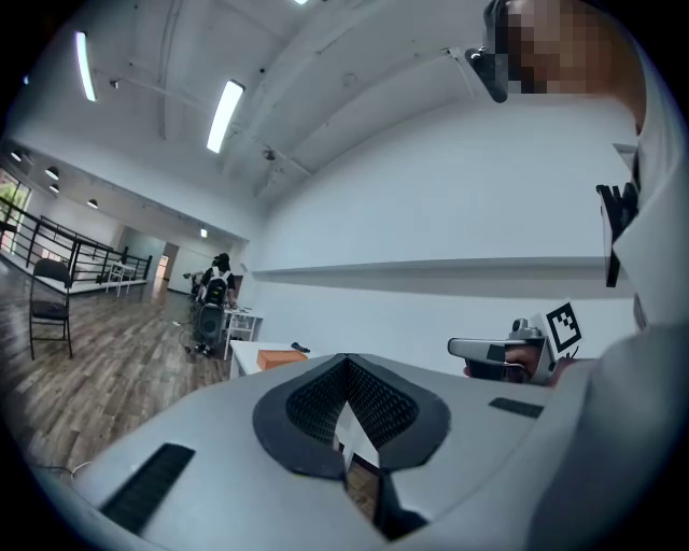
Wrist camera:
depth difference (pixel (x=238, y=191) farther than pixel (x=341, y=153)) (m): 0.93
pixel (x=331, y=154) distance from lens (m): 1.90
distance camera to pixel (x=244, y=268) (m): 3.06
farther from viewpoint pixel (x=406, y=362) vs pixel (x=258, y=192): pixel (x=258, y=192)
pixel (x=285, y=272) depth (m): 2.18
